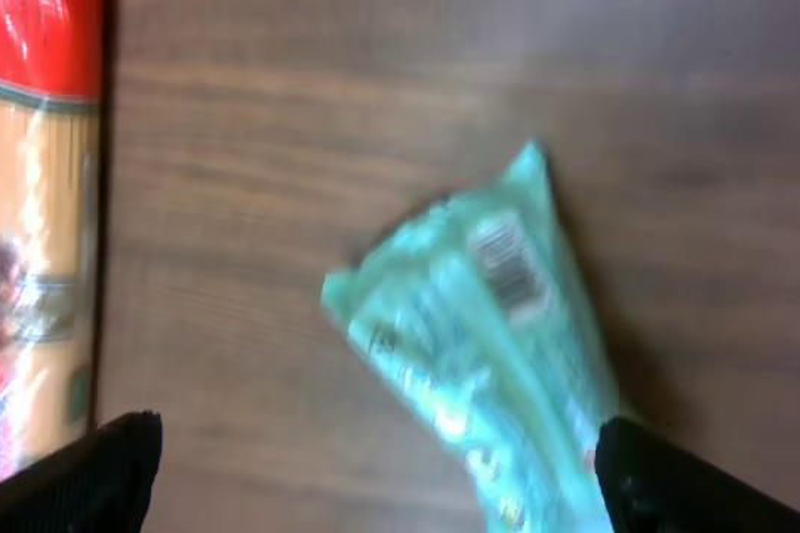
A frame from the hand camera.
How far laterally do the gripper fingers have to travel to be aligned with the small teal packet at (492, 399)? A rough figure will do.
right 4 cm

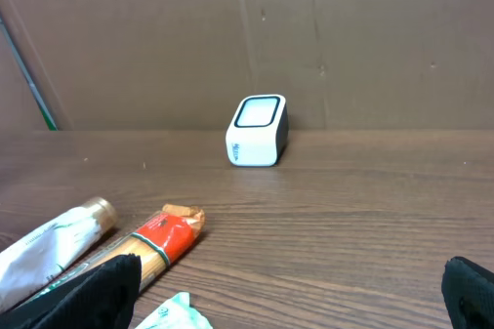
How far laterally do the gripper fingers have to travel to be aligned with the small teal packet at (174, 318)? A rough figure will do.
left 10 cm

